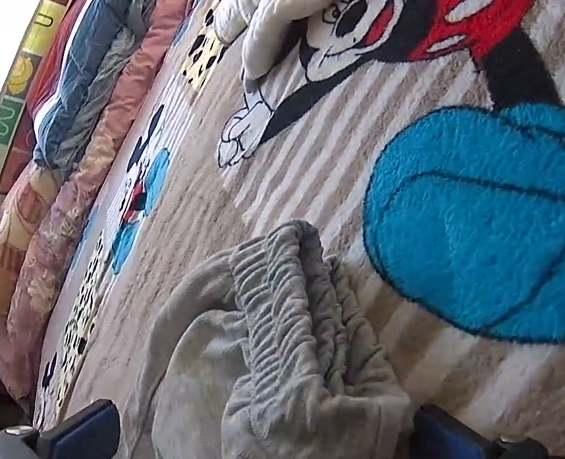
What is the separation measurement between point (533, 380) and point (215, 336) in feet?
0.356

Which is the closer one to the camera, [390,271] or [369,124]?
[390,271]

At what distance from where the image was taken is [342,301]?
0.550ft

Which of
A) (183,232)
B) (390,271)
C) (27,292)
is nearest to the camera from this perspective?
(390,271)

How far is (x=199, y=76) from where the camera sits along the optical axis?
613mm

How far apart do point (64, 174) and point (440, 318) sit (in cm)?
124.4

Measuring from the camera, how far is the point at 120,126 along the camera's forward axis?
112.1 cm

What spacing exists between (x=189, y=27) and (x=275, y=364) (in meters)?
0.886

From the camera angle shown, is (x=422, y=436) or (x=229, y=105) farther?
(x=229, y=105)

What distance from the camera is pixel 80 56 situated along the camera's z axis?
1.118 meters

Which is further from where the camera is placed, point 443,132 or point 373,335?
point 443,132

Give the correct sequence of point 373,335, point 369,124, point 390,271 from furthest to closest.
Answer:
1. point 369,124
2. point 390,271
3. point 373,335

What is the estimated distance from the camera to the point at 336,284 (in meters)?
0.175

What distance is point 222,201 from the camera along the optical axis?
13.85 inches

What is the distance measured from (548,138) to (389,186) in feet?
0.249

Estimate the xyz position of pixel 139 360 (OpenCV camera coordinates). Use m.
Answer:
(-0.123, 0.111, 0.399)

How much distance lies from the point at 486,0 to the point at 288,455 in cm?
19.1

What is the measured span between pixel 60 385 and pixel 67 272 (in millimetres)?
521

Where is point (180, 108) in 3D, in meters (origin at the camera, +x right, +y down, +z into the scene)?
(-0.133, -0.163, 0.629)

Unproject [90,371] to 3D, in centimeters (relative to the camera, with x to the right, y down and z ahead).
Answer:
(-23.8, 17.1, 55.5)

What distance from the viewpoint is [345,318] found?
0.161m

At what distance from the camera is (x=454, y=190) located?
16.3 centimetres

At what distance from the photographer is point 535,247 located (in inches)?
4.95
